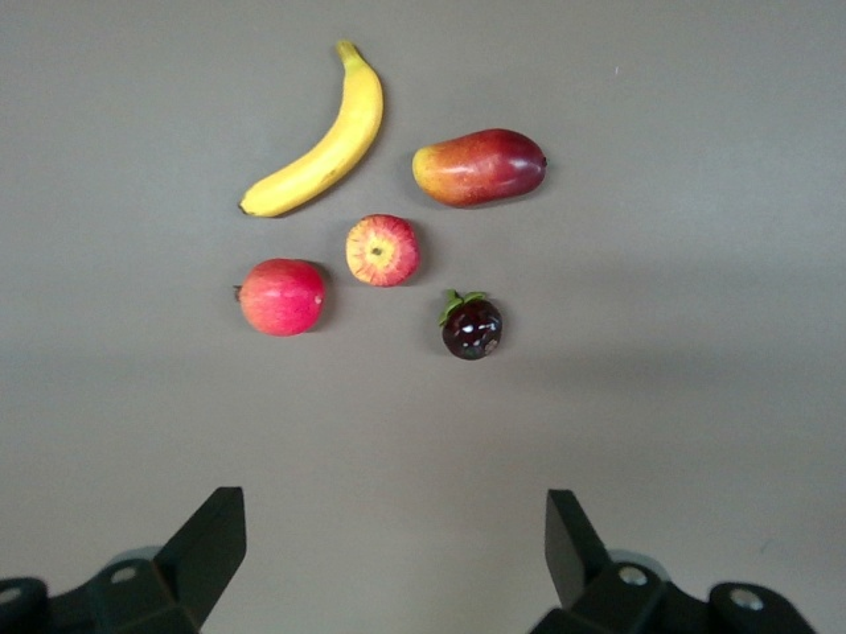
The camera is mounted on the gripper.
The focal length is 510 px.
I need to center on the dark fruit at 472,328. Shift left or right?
right

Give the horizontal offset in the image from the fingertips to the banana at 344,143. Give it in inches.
2.6 in left

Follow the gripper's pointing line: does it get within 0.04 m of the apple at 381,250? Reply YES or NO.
NO

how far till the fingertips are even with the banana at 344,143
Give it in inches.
around 12.9 in

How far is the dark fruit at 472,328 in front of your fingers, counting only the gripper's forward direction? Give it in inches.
around 12.7 in

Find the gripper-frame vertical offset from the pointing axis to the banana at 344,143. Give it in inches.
7.9 in up

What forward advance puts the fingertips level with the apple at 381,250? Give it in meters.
around 0.309 m

